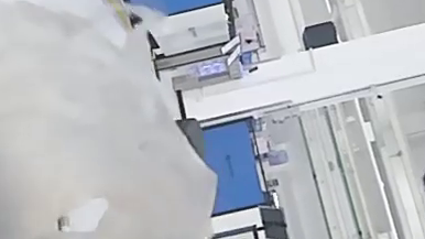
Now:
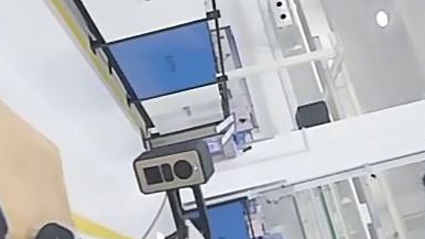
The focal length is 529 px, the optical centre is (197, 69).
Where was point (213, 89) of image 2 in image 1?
[218, 9]
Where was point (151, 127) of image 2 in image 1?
[156, 48]
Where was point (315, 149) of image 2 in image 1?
[321, 69]
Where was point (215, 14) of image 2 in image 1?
out of view
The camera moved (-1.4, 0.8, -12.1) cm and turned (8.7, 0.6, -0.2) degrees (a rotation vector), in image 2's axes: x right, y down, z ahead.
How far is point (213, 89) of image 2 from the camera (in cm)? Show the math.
In image 1: (218, 9)
Lens distortion: small
Corrected for the turn = (218, 9) rotated by (-8.7, -0.6, 0.2) degrees = (212, 90)
Disparity in x = 212 − 213 = -1 px, too small to triangulate
Depth by eye ≈ 545.8 cm
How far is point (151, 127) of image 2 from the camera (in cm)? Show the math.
In image 1: (156, 48)
Lens distortion: small
Corrected for the turn = (156, 48) rotated by (-8.7, -0.6, 0.2) degrees = (150, 128)
Disparity in x = 150 − 151 = -1 px, too small to triangulate
Depth by eye ≈ 593.6 cm
